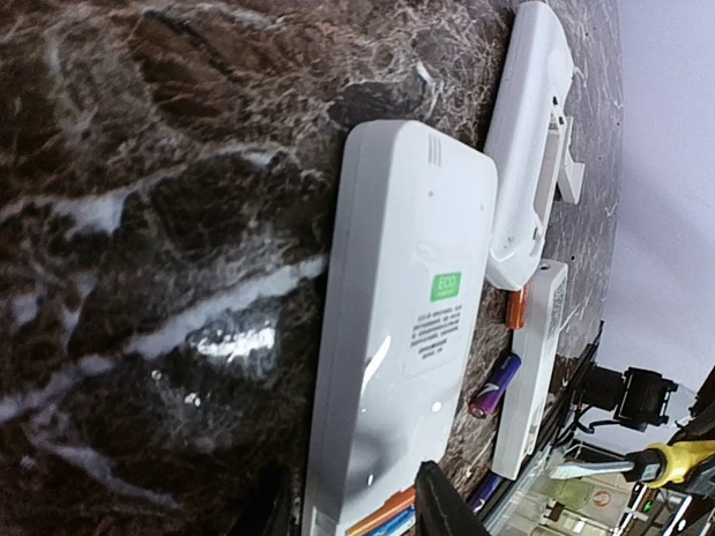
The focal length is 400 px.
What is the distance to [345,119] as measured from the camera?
8.8cm

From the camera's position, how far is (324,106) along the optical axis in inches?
3.23

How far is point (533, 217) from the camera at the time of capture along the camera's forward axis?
13.2 centimetres

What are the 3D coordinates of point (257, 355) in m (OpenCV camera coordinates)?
(-0.021, 0.019, 0.081)

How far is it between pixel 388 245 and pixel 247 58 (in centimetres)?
4.7

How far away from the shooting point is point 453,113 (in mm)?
122

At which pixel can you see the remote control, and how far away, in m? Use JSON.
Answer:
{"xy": [415, 315], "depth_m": 0.093}

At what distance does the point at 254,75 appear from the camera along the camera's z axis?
0.07 meters

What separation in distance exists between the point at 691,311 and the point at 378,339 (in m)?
0.78

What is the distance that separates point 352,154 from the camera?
0.272 ft

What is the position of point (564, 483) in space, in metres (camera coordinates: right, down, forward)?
(0.444, 0.457, 0.681)

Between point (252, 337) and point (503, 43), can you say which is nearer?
point (252, 337)

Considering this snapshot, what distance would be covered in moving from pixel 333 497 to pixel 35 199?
9.3cm

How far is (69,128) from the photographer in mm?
46

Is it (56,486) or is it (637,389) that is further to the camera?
(637,389)

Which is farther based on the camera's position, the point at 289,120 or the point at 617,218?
the point at 617,218

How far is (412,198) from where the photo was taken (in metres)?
0.08

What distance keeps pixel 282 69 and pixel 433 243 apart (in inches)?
2.01
